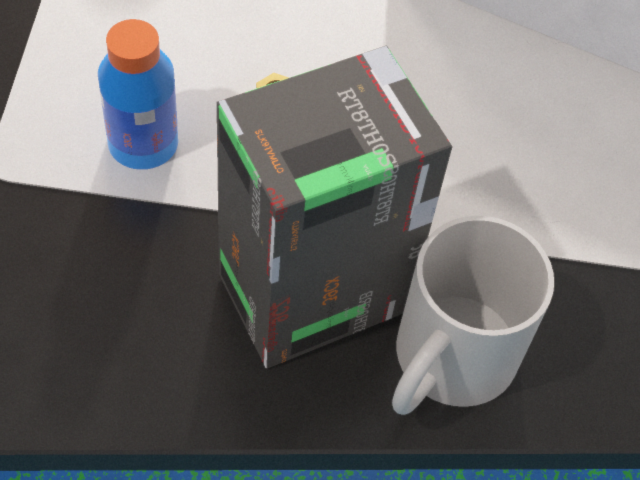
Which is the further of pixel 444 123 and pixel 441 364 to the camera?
pixel 444 123

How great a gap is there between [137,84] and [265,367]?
0.588ft

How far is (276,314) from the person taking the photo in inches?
24.67

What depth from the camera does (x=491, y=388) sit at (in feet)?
2.174

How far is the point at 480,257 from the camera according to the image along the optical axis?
2.199ft

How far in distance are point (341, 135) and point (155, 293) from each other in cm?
19.5

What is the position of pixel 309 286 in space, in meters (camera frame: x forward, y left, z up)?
(0.617, 0.005, -0.024)

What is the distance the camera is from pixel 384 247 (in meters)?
0.620

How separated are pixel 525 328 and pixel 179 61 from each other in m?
0.321

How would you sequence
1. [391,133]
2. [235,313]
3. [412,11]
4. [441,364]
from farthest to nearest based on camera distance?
[412,11], [235,313], [441,364], [391,133]

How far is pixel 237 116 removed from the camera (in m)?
0.564

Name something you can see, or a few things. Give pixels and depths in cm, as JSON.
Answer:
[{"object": "box", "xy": [325, 201], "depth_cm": 55.2}]

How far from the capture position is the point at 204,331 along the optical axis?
0.692 m

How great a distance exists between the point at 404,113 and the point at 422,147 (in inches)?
0.84

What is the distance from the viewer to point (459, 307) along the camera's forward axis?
2.319 ft

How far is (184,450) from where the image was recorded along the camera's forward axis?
653 millimetres

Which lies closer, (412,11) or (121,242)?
(121,242)

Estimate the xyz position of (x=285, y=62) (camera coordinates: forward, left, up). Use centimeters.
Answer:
(80.1, 2.3, 12.0)
